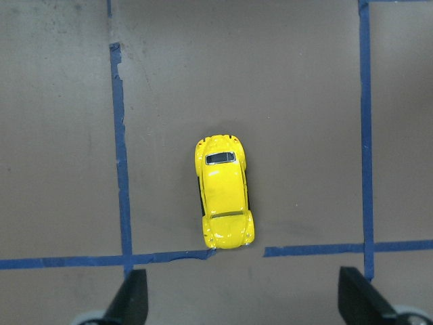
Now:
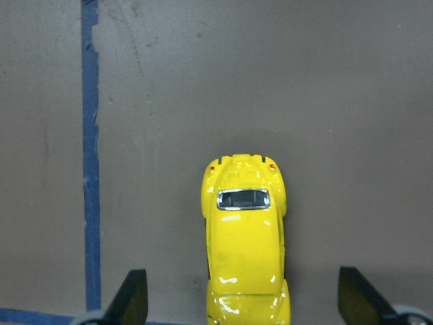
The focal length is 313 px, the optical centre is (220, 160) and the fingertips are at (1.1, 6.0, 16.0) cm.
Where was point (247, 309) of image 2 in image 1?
[228, 224]
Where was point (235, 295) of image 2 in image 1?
[220, 216]
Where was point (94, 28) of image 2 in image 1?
[119, 65]
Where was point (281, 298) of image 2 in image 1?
[248, 220]
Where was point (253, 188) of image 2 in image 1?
[225, 151]
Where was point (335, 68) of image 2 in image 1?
[267, 80]
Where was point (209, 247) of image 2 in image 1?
[202, 189]
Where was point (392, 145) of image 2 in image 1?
[304, 123]
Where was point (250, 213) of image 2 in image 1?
[225, 165]
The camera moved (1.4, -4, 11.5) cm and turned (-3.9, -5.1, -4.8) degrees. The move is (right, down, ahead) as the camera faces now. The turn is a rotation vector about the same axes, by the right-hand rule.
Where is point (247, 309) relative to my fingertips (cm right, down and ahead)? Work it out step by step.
Match in image 1: (228, 224)
Lens distortion: small
With the camera's turn undone = (228, 224) rotated by (3.9, 5.1, 4.8) degrees = (251, 204)
Parallax in y = 204 − 309 = -105 px
Pixels from centre = 204 − 160 = 44 px
Depth = (focal length × move down − pixels from centre × move ahead) / parallax = (313 × (-4) − 44 × 11.5) / (-105) = (-1252 − 506) / (-105) = -1758 / (-105) = 16.7 cm
Right of the camera = (x − centre x) × depth / focal length = (247 − 220) × 16.7 / 313 = 1.4 cm
Down from the camera = (y − centre y) × depth / focal length = (309 − 160) × 16.7 / 313 = 7.9 cm
From the fingertips = (right, down, depth) − fingertips = (1.4, 7.9, 16.7) − (1.1, 6.0, 16.0) = (0.3, 1.9, 0.7) cm
Between the fingers? no
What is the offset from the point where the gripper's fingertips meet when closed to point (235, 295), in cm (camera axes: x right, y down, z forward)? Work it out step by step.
Match in image 1: (220, 216)
Lens distortion: small
With the camera's turn undone = (220, 216) rotated by (3.9, 5.1, 4.8) degrees = (244, 195)
Parallax in y = 195 − 295 = -100 px
Pixels from centre = 195 − 160 = 35 px
Depth = (focal length × move down − pixels from centre × move ahead) / parallax = (313 × (-4) − 35 × 11.5) / (-100) = (-1252 − 402.5) / (-100) = -1654.5 / (-100) = 16.5 cm
Right of the camera = (x − centre x) × depth / focal length = (235 − 220) × 16.5 / 313 = 0.8 cm
Down from the camera = (y − centre y) × depth / focal length = (295 − 160) × 16.5 / 313 = 7.1 cm
From the fingertips = (right, down, depth) − fingertips = (0.8, 7.1, 16.5) − (1.1, 6.0, 16.0) = (-0.3, 1.1, 0.5) cm
Between the fingers? maybe
